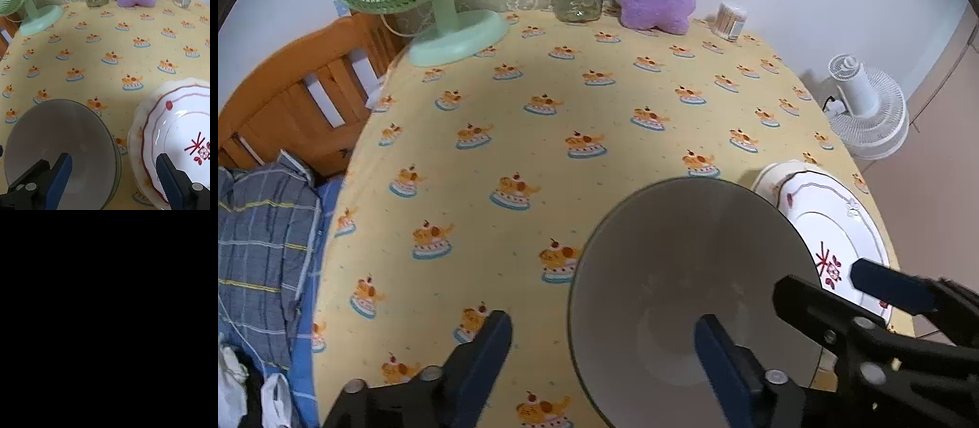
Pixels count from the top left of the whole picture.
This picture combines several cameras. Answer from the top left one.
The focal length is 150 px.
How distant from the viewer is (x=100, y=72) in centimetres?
29.8

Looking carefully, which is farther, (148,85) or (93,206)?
(148,85)

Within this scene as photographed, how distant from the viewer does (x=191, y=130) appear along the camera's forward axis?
195mm

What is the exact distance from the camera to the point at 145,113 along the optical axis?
20.1 centimetres

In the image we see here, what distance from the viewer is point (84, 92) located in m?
0.282

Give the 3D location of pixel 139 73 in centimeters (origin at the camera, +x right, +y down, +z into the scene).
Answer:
(6.5, -5.9, 28.2)

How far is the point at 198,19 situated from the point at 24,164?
1.724 feet

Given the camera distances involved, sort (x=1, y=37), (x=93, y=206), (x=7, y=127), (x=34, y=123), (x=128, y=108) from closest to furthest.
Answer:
1. (x=93, y=206)
2. (x=34, y=123)
3. (x=128, y=108)
4. (x=7, y=127)
5. (x=1, y=37)

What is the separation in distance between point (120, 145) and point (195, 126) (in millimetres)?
118

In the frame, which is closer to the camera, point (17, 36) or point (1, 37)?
point (17, 36)

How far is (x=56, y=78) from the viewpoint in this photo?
31.1 centimetres

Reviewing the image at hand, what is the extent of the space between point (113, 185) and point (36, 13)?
21.40 inches

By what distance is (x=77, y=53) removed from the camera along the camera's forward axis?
33.5 cm

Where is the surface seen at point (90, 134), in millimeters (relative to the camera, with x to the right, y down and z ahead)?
(-14, 28, 142)

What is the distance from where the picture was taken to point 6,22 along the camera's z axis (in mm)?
493

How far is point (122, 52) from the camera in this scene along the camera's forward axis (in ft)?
1.033
